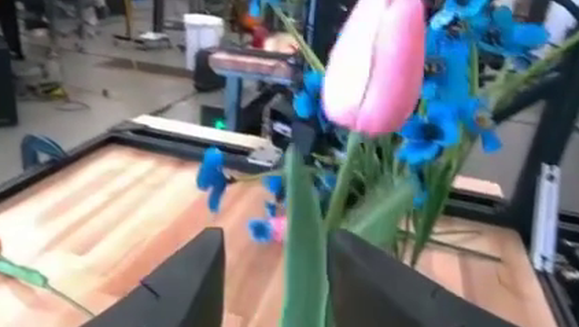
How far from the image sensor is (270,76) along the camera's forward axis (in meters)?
1.85

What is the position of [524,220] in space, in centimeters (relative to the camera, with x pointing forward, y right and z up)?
(71.3, 35.5, -8.7)

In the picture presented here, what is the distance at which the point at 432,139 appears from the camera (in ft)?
0.83

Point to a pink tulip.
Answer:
[375,54]

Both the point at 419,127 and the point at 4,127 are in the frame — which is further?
the point at 4,127

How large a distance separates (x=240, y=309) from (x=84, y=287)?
0.575 ft

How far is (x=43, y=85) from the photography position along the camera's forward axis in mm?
4015

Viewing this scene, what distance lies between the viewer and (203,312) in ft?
0.24

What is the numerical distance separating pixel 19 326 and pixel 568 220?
0.80m

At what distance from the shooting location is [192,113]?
12.702ft

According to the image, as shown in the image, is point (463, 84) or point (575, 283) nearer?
point (463, 84)

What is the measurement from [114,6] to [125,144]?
4521 mm

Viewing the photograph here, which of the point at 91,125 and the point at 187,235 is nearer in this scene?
the point at 187,235

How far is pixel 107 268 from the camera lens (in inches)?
19.76

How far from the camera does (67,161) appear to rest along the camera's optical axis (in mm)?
732

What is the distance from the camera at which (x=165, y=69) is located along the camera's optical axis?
16.746ft

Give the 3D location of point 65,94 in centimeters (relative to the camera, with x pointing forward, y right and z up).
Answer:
(401.6, -212.7, 65.9)

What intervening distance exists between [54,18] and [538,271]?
493.8 centimetres
